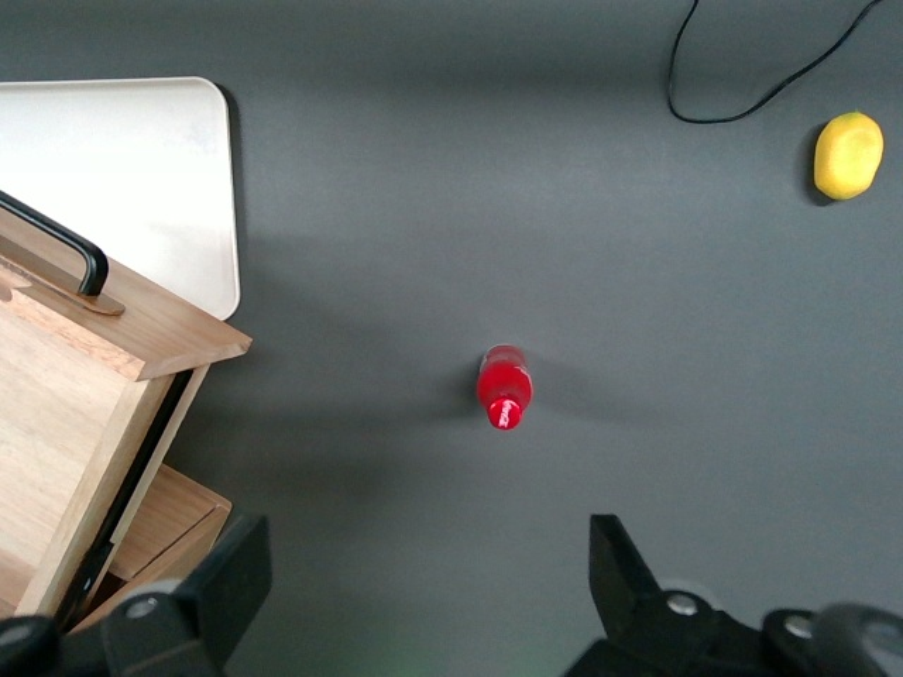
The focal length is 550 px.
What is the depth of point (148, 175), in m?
0.61
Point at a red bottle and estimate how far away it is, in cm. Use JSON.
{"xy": [502, 384], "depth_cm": 47.2}
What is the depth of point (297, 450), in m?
0.65
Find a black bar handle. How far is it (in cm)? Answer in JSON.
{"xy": [95, 260], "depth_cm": 35.7}
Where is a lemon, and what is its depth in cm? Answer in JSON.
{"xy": [851, 141], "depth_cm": 52.6}
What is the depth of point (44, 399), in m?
0.43
